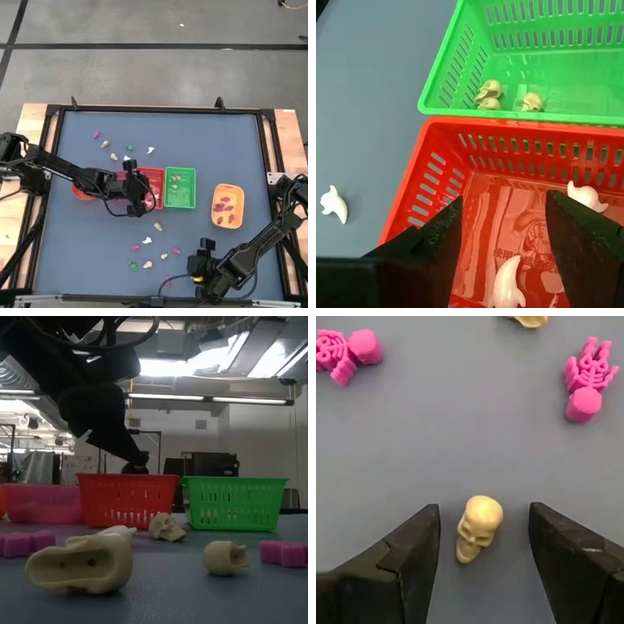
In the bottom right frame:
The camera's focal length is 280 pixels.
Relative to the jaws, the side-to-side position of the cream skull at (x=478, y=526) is 0.4 cm to the left.
